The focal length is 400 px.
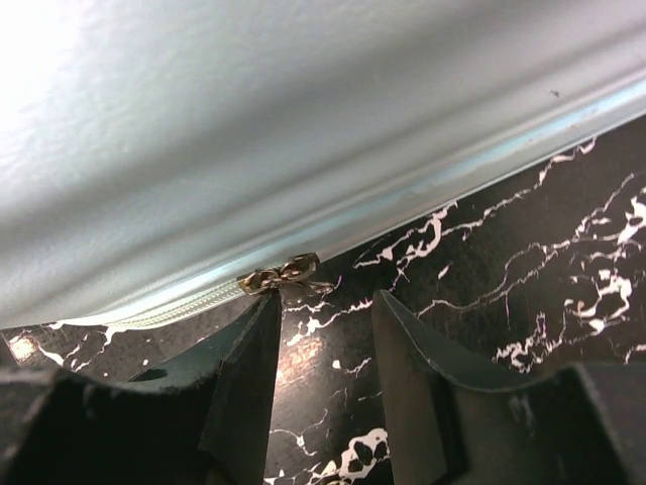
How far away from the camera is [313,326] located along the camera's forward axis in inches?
10.65

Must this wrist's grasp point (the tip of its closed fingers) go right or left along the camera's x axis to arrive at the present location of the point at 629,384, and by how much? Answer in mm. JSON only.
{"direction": "right", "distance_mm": 27}

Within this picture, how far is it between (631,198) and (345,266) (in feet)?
0.65

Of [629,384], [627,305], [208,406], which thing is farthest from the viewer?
[627,305]

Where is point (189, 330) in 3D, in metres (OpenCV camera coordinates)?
(-0.096, 0.058, 0.275)

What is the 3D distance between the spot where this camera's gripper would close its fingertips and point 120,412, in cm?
10.6

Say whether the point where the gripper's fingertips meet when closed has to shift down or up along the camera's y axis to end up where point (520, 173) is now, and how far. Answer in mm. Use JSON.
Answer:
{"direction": "up", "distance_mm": 69}

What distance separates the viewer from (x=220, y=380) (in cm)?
7.5

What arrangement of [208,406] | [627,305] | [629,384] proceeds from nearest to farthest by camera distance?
[629,384], [208,406], [627,305]

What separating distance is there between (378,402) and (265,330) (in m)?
0.17

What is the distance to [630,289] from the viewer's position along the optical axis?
0.860ft

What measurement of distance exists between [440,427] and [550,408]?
0.089ft

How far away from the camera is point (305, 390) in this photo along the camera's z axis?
0.27 metres

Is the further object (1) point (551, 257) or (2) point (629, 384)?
(1) point (551, 257)

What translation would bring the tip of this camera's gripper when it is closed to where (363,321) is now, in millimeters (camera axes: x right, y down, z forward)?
(27, 32, 120)

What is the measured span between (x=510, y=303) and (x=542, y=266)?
0.110 feet

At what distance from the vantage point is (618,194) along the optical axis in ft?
0.87

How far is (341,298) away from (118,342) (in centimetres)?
16.0

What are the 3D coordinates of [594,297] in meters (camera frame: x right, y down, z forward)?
(0.179, 0.034, 0.263)

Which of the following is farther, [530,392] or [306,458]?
[306,458]

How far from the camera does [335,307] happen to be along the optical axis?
0.886ft

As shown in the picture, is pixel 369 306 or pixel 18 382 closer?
pixel 18 382

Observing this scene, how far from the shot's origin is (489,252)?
0.876 feet

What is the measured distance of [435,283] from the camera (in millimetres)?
268

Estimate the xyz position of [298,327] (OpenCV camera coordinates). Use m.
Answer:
(-0.020, 0.055, 0.271)

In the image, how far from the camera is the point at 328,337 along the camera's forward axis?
27.0cm

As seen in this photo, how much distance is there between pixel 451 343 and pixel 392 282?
0.582ft
